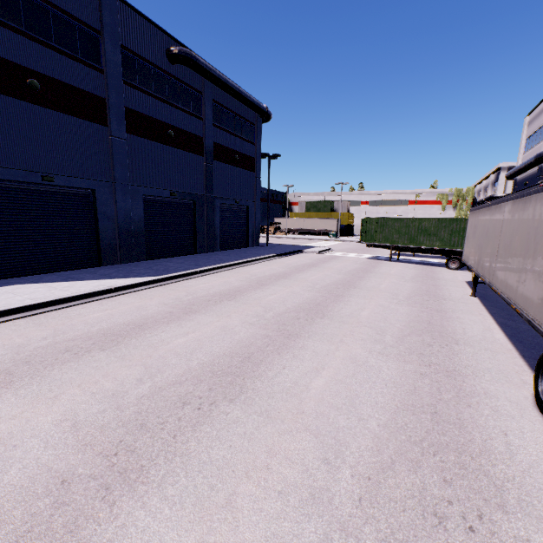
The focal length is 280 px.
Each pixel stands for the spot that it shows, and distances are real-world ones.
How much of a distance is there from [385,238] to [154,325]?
20233 millimetres

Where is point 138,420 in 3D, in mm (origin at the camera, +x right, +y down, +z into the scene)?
(-2092, 2338, 4324)

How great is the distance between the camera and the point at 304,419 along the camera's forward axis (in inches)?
176

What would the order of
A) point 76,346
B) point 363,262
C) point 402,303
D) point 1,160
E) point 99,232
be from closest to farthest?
point 76,346, point 402,303, point 1,160, point 99,232, point 363,262

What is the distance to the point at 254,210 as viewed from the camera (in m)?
30.5

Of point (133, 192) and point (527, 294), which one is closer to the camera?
point (527, 294)

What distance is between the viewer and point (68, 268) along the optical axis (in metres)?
15.1

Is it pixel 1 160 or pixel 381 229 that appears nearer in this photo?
pixel 1 160

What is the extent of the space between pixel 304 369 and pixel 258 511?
314cm

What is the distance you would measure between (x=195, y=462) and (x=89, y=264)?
15974mm

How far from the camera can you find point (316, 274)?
55.4 feet

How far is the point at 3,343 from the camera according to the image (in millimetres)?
6750

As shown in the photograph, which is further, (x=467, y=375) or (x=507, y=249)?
(x=507, y=249)

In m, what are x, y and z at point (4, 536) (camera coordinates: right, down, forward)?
(-2.63, 2.62, 2.70)

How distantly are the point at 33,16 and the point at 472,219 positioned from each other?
74.1 feet

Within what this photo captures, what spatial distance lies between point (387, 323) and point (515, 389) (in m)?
3.68

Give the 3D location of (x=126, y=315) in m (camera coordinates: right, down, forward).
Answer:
(-4.72, 1.43, 8.97)

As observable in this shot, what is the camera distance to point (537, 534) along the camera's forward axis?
2.88 metres

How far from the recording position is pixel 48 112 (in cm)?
1331

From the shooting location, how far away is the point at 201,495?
10.4 feet

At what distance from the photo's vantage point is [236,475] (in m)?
3.43

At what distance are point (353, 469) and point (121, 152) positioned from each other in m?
19.0

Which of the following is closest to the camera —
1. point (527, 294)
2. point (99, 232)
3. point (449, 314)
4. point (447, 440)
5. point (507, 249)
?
point (447, 440)
